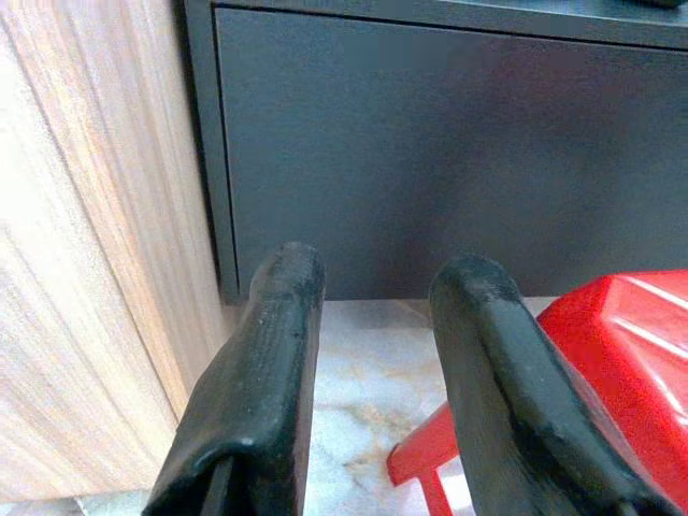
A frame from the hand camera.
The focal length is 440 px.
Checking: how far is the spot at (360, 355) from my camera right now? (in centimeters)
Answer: ~75.1 centimeters
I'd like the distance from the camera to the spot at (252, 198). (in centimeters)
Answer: ~41.5 centimeters
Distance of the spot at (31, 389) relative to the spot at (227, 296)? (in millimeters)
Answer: ~224 millimeters
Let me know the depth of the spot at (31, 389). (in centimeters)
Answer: ~30.5 centimeters
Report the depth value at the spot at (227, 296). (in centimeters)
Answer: ~50.7 centimeters
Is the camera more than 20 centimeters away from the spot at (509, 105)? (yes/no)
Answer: Yes
